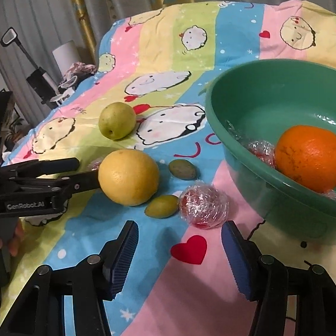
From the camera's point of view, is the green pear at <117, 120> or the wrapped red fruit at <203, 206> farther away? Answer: the green pear
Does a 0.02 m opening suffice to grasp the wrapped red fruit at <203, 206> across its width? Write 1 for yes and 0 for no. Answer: 0
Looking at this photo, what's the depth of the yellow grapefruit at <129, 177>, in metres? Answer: about 0.145 m
